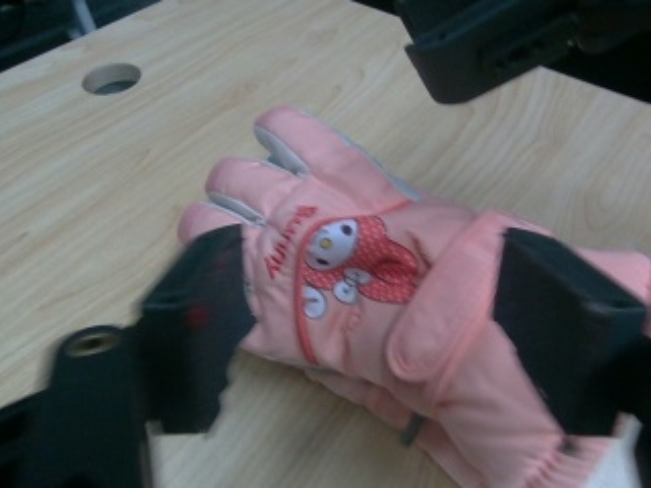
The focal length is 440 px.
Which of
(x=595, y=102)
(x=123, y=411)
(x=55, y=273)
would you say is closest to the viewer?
(x=123, y=411)

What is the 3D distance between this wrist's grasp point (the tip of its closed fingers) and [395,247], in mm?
58

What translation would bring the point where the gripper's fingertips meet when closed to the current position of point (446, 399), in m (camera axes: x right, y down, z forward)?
(0.030, 0.046, 0.037)

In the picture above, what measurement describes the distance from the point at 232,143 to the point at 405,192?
0.606 ft

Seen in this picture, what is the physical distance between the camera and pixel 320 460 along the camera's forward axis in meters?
0.197

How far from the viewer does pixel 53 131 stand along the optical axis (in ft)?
1.126

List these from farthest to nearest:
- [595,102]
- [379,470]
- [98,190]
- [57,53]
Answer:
1. [57,53]
2. [595,102]
3. [98,190]
4. [379,470]

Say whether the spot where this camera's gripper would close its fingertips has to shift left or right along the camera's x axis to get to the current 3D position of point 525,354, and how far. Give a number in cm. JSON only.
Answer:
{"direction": "right", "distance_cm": 2.9}

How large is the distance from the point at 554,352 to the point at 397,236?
9.6 centimetres

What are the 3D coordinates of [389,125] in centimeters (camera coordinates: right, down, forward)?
(5.0, -9.3, 34.6)

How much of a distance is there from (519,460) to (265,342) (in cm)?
10.0

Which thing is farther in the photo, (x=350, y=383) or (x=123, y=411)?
(x=350, y=383)

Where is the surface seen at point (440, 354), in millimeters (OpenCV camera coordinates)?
(39, 37, 149)

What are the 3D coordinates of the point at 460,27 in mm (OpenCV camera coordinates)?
(38, -61, 124)

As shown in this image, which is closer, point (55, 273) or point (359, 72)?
point (55, 273)

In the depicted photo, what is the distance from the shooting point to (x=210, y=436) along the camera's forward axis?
0.670 feet

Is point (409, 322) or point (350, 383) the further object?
point (350, 383)

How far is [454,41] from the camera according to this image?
12.4 centimetres

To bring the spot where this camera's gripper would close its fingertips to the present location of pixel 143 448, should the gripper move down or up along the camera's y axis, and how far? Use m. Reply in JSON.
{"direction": "down", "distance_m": 0.017}

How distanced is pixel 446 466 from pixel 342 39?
379mm

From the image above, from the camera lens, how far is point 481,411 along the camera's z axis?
0.145 metres

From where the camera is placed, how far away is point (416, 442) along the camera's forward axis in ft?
0.656

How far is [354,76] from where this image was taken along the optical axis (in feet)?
1.271

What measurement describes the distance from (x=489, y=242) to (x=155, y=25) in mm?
429

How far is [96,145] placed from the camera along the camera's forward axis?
0.333 meters

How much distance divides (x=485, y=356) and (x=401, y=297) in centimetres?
3.6

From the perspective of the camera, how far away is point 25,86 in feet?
1.252
